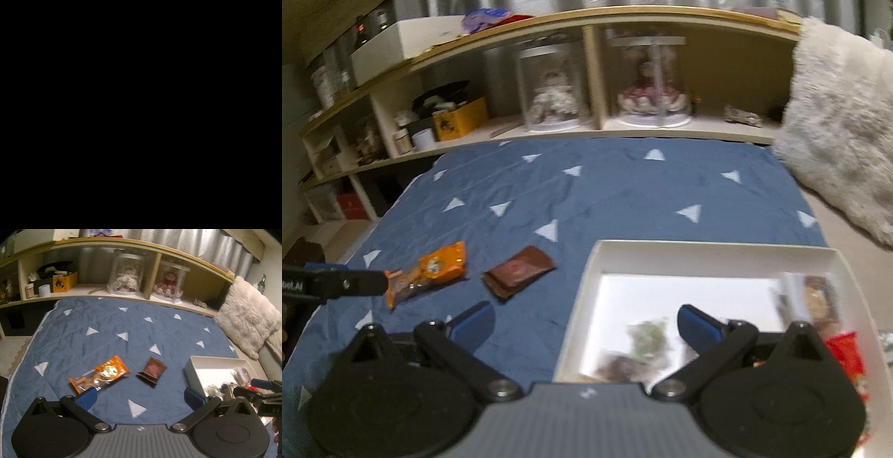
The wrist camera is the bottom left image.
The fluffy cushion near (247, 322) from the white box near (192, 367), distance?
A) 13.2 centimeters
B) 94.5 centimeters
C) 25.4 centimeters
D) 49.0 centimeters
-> D) 49.0 centimeters
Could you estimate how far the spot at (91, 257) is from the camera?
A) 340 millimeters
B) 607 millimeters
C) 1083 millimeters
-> B) 607 millimeters
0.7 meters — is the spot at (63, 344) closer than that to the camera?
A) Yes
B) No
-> A) Yes
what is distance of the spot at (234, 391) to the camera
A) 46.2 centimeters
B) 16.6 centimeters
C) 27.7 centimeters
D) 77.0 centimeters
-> B) 16.6 centimeters
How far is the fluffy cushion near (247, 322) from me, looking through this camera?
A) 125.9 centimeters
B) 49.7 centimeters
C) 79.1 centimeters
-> B) 49.7 centimeters
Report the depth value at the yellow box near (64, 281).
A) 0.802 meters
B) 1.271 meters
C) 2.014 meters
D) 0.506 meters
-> D) 0.506 meters
